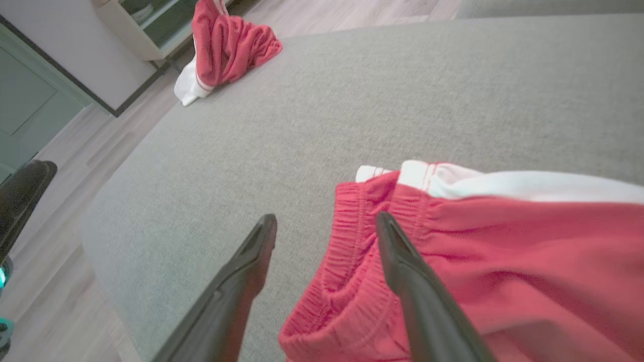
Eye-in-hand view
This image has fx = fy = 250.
<question>Report the depth value at the gathered elastic waistband at (352, 236). Give it in inches.</question>
<answer>5.3 inches</answer>
<question>What distance separates the spot at (267, 39) from the camera? Give it in inches.</question>
<answer>15.5 inches</answer>
<question>How much distance separates the camera from the spot at (132, 127)? Give it in inches.</question>
<answer>60.8 inches</answer>
<question>How far away does the spot at (324, 215) sit from the point where this was shot? Give it in inches.</question>
<answer>7.4 inches</answer>
<question>Please tell me whether the spot at (240, 34) or the spot at (343, 201) is farther from the camera.</question>
<answer>the spot at (240, 34)</answer>
